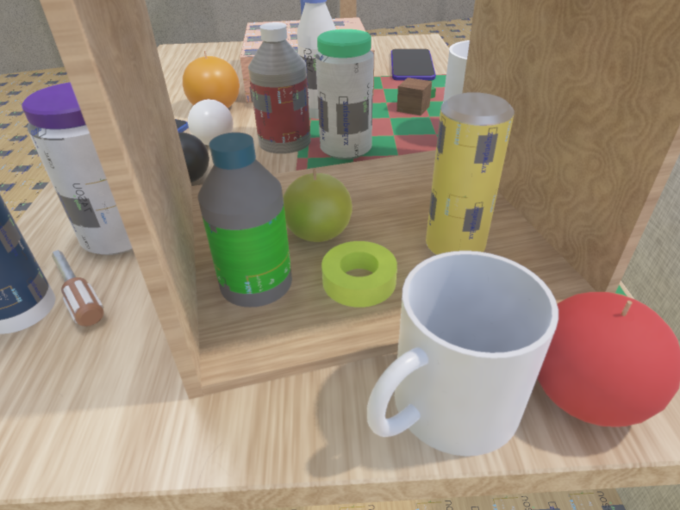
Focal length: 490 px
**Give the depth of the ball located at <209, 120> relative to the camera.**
0.596m.

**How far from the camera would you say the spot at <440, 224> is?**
0.406m.

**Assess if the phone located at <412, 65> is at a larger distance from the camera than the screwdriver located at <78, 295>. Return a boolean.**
True

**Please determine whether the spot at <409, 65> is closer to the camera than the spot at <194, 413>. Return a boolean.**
False

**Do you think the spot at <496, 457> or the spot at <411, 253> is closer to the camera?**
The spot at <496, 457>.

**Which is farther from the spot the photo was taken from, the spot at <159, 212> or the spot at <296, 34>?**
The spot at <296, 34>.

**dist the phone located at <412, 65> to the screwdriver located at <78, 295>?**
0.666m.

